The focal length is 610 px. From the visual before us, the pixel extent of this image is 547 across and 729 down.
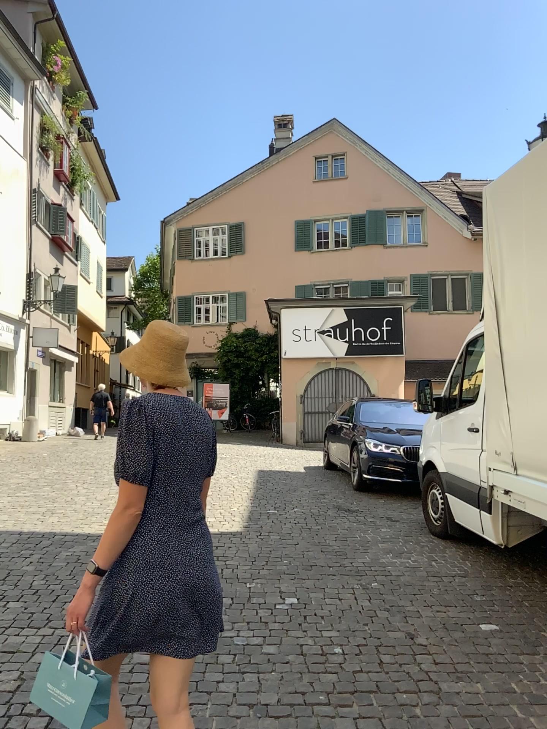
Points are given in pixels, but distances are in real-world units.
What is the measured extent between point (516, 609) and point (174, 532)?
3241mm

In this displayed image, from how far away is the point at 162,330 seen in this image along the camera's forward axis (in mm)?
2037

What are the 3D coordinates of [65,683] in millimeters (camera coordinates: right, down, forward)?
(-617, 948, 1796)

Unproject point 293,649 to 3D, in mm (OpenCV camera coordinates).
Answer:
(110, 1672, 3545)

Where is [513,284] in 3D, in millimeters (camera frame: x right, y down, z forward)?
(1719, -560, 4391)

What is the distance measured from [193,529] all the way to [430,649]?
227cm

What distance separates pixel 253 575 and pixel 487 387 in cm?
232

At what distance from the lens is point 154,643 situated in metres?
1.94

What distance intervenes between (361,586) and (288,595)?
1.94 feet

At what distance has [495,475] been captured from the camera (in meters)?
4.54

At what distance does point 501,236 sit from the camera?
4.43 meters

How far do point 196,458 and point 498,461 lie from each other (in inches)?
124

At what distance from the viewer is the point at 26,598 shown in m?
3.97

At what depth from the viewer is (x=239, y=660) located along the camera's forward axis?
3391 millimetres

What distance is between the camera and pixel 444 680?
3225mm

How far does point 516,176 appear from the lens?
4348 mm

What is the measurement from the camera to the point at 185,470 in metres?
1.99
